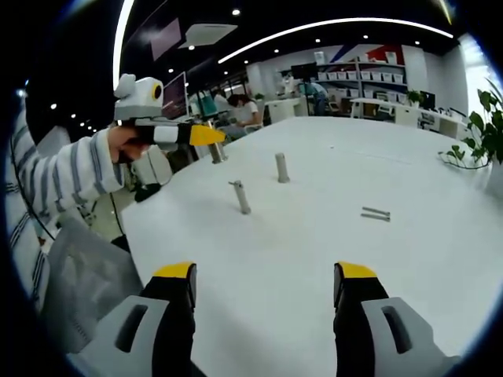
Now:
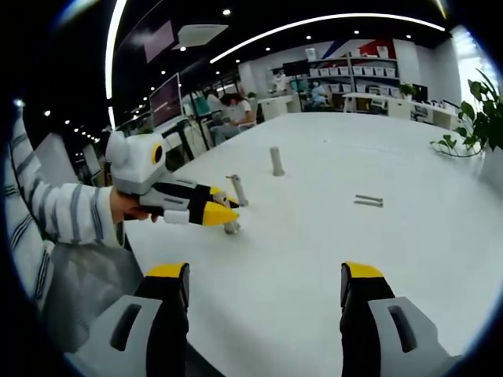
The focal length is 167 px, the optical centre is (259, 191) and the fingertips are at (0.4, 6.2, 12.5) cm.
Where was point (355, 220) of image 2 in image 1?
[360, 232]
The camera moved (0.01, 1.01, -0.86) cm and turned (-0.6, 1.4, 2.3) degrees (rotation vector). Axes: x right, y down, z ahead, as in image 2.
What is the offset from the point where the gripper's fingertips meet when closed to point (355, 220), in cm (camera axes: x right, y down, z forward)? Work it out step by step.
Same point in image 1: (360, 232)
Lens distortion: too large to triangulate
Estimated depth ≈ 21.9 cm
Right of the camera ≈ 14.5 cm
Down from the camera ≈ 4.3 cm
Offset = (right, down, depth) − fingertips = (14.5, 4.3, 21.9) − (0.4, 6.2, 12.5) = (14.1, -1.9, 9.4) cm
If I closed now, would that point be between the fingertips? no
